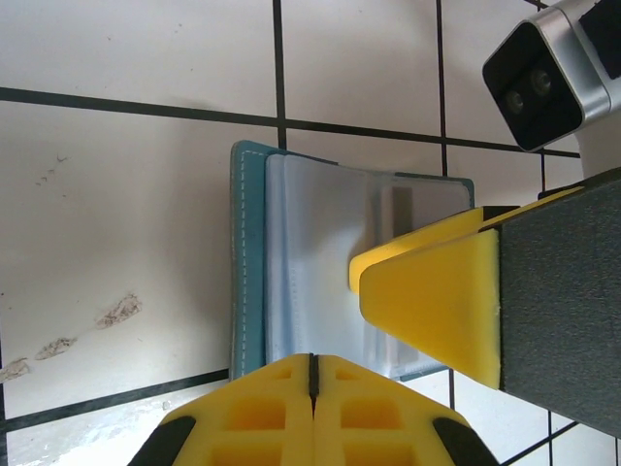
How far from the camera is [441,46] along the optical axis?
8.32 inches

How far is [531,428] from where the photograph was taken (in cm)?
25.5

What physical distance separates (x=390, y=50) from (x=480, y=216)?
0.321 feet

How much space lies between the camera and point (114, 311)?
5.11 inches

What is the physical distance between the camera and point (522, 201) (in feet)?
0.82

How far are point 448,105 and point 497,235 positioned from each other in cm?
15.2

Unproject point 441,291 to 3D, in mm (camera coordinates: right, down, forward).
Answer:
(32, 14, 92)

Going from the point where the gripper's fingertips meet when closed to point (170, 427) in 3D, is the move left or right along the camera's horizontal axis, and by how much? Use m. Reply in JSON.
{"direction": "left", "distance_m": 0.024}

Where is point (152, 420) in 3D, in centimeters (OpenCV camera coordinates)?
(-5.6, 6.6, 13.6)

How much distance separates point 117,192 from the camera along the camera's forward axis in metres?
0.13

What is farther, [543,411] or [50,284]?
[543,411]

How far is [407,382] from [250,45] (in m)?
0.17

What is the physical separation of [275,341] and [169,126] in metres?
0.09

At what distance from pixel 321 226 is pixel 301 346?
0.05 metres

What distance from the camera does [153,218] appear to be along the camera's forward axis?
0.14 m

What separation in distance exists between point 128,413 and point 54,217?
0.07 metres

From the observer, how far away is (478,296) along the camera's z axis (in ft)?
0.28

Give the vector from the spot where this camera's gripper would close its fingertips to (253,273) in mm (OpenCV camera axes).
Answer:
(-21, -21, 42)

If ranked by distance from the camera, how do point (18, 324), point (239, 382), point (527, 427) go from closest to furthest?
point (239, 382)
point (18, 324)
point (527, 427)

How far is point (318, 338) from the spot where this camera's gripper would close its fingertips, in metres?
0.06

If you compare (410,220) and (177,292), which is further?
(410,220)

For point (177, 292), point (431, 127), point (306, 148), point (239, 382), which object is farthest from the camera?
point (431, 127)

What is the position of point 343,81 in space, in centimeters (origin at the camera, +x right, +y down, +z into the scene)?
(1.6, -7.1, 17.7)

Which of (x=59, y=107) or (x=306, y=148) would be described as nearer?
(x=59, y=107)

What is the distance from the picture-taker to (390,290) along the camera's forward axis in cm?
10.5

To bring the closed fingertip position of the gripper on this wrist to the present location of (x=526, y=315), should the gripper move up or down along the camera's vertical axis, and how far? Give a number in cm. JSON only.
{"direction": "up", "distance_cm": 1.7}

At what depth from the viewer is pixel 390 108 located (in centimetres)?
19.2
